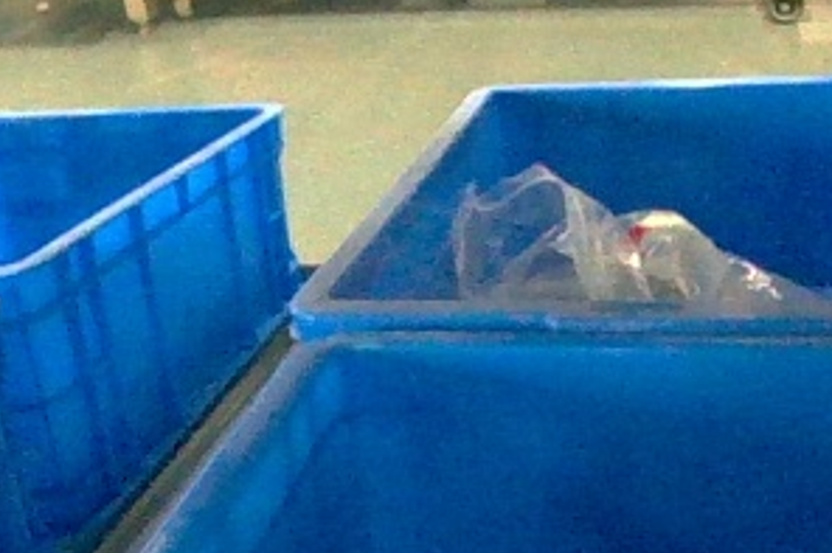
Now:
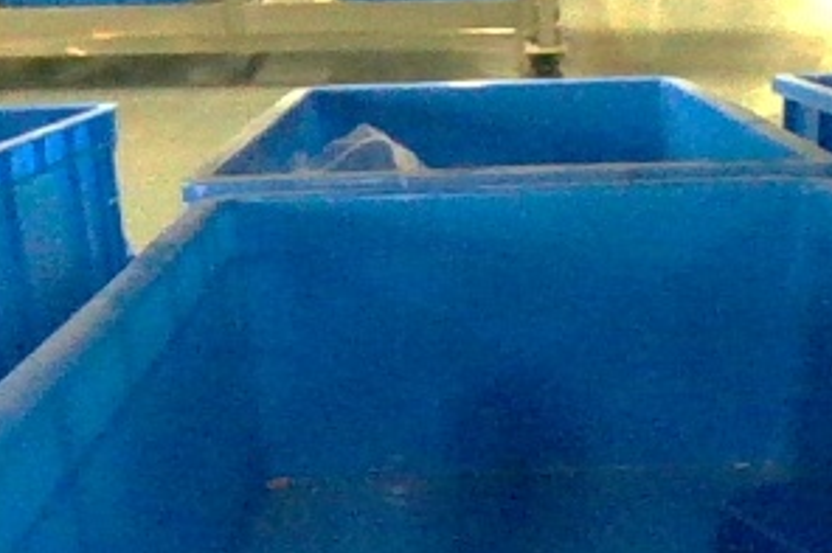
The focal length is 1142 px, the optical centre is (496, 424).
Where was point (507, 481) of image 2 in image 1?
out of view
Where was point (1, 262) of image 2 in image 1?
[132, 330]
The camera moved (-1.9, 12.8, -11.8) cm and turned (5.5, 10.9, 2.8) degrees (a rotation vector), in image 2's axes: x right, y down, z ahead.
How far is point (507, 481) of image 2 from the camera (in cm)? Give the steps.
Same point in image 1: out of view, so can't triangulate
Depth ≈ 60.3 cm
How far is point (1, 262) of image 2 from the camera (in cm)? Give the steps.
Same point in image 1: (132, 330)
Lens distortion: small
With the camera's turn undone = (132, 330) rotated by (-5.5, -10.9, -2.8) degrees = (-127, 462)
Disparity in y = 462 - 262 = 200 px
Pixels from centre = 462 - 424 = 38 px
Depth = (focal length * move down - pixels from centre * move ahead) / disparity = (1142 * 12.8 - 38 * (-11.8)) / 200 = (14617.6 - (-448.4)) / 200 = 15066 / 200 = 75.3 cm
